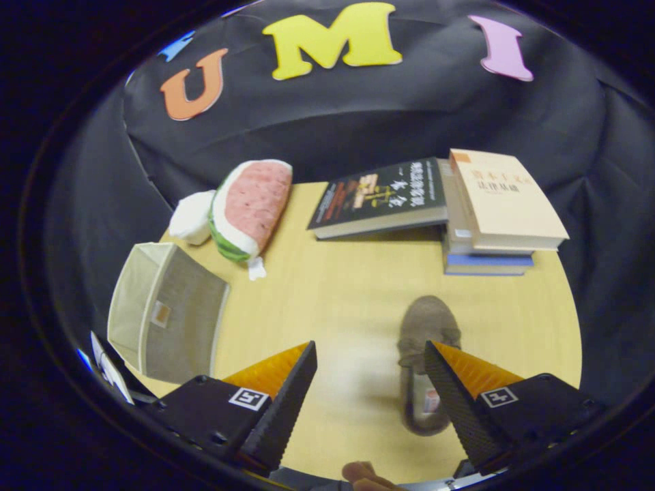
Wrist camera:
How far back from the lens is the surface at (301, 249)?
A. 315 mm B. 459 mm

B.

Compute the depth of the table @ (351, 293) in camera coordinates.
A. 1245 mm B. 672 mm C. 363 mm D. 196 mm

C.

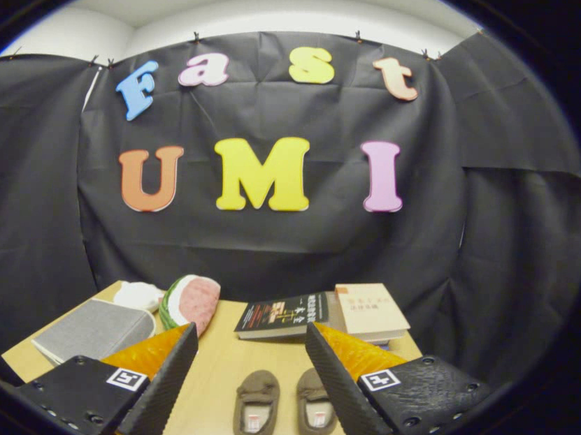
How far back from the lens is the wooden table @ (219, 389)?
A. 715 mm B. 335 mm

B.

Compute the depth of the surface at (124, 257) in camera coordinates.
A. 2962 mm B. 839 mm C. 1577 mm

B.

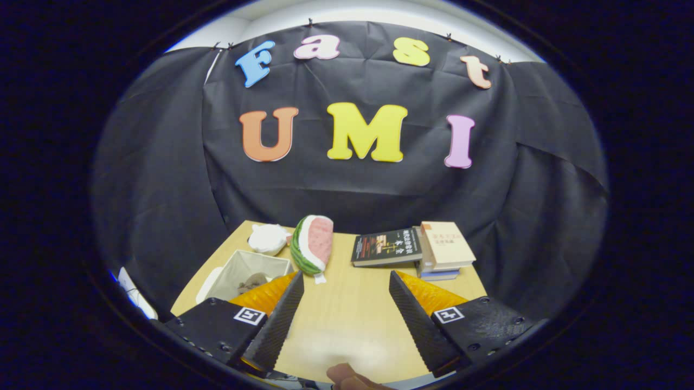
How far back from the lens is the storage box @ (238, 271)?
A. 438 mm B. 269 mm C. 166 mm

A.

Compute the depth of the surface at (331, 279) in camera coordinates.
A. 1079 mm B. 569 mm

B.

